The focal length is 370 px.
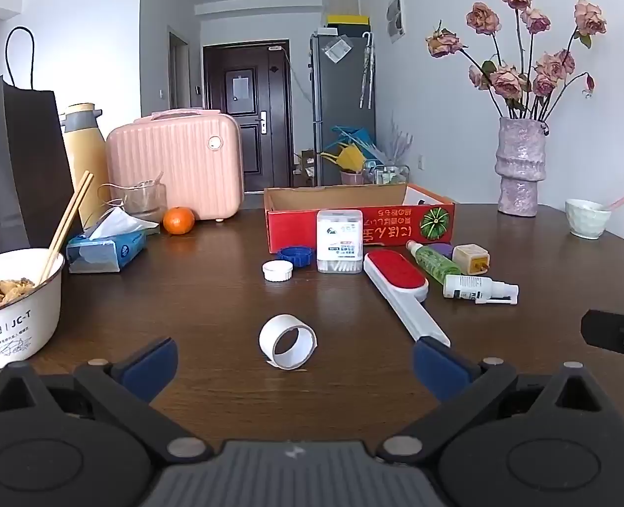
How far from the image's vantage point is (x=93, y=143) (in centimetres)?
73.8

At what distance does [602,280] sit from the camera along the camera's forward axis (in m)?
0.46

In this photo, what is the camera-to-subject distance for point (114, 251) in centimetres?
52.7

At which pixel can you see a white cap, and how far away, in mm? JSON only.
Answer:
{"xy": [277, 271], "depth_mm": 505}

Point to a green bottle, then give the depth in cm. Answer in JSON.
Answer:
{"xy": [434, 260], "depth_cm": 49.3}

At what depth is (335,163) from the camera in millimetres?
3080

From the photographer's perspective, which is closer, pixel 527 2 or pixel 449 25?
pixel 527 2

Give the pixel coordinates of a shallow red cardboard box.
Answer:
(370, 220)

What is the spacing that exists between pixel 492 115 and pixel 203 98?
4.32 metres

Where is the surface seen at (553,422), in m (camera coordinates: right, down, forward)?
(0.050, 0.035, 0.058)

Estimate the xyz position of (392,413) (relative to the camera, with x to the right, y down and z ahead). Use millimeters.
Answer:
(64, 125, 266)

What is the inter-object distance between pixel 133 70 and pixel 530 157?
293.1 cm

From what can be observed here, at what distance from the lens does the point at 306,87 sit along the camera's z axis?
468.8 cm

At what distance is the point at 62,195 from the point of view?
0.54 m

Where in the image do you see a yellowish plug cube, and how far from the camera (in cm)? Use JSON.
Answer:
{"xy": [471, 258], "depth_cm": 49.2}

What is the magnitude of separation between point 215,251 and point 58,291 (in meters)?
0.31

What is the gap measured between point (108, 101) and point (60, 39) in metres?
0.86

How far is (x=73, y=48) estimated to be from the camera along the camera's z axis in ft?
7.72

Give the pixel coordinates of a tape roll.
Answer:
(287, 342)

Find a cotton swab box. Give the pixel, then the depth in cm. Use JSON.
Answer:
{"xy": [340, 240], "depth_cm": 51.2}

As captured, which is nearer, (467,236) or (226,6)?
(467,236)

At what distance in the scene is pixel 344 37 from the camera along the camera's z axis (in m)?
2.96

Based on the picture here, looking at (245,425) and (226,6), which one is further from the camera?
(226,6)
